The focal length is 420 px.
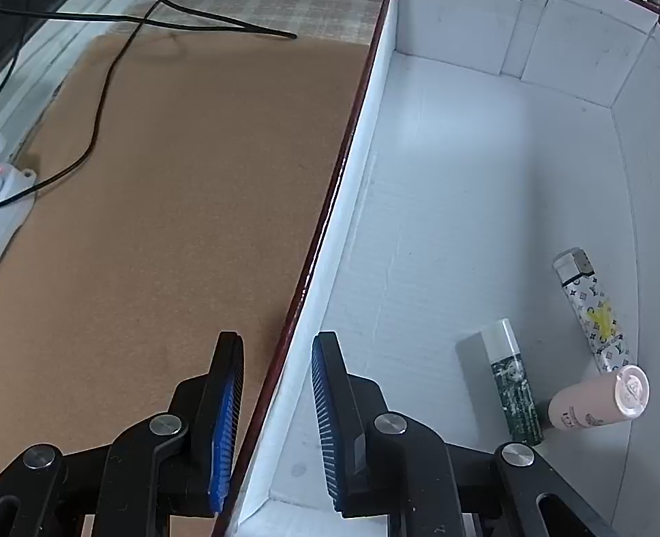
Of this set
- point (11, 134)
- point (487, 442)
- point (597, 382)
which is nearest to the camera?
point (597, 382)

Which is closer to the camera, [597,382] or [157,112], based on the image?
[597,382]

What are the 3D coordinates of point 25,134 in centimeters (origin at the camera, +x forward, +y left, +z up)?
(26.4, 24.7, 10.8)

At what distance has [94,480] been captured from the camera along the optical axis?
0.066 metres

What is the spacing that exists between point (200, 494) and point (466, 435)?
0.496 feet

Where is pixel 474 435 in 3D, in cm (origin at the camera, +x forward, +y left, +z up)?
(18.3, -7.1, -8.0)

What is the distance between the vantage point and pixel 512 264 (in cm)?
21.6

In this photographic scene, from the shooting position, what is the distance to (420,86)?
0.881 feet

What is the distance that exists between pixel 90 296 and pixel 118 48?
237mm

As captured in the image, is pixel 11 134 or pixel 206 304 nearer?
pixel 206 304

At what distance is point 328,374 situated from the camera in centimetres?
9.9

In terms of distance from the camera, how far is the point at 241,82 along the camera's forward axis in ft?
0.900

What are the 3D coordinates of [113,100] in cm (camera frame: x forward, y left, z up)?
(27.4, 16.6, 12.9)

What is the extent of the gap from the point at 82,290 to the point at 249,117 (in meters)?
0.153

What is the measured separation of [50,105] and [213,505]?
1.148 ft

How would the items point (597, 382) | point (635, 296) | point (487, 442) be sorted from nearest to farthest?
1. point (597, 382)
2. point (487, 442)
3. point (635, 296)

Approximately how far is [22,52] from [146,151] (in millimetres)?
202

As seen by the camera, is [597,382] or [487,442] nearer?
[597,382]

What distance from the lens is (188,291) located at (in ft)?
0.702

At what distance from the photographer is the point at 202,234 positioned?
0.745ft

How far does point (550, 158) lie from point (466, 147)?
62 millimetres

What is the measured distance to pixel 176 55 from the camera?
11.49 inches

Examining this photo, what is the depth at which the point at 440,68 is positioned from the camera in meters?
0.278
